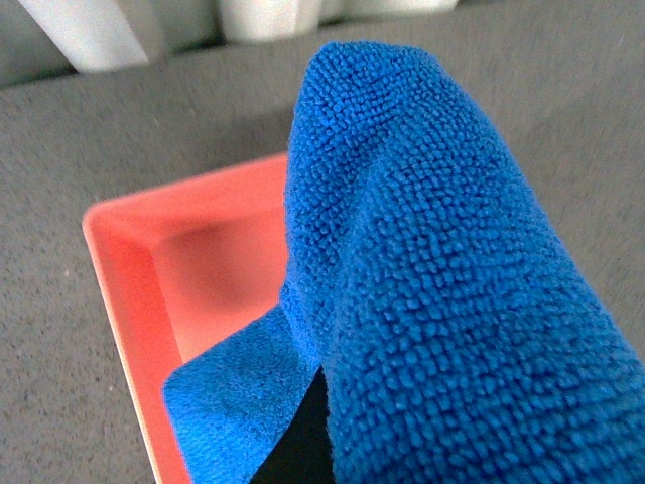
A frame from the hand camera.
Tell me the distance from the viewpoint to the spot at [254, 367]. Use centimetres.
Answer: 15
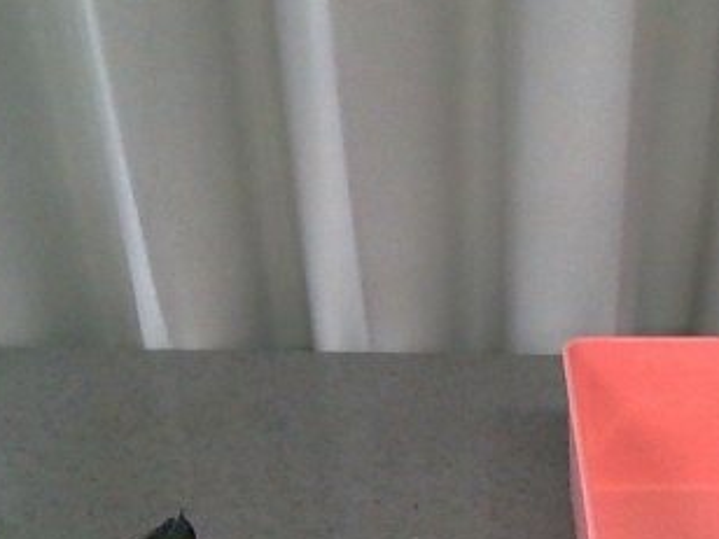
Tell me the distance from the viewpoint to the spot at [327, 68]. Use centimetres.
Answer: 63
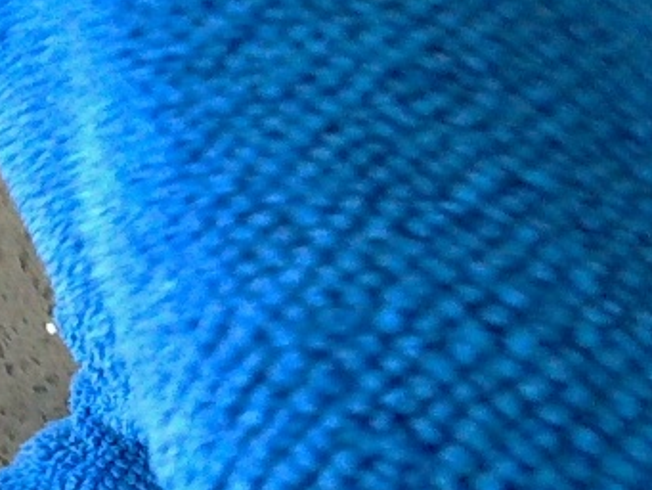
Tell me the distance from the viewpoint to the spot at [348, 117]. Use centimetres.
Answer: 6
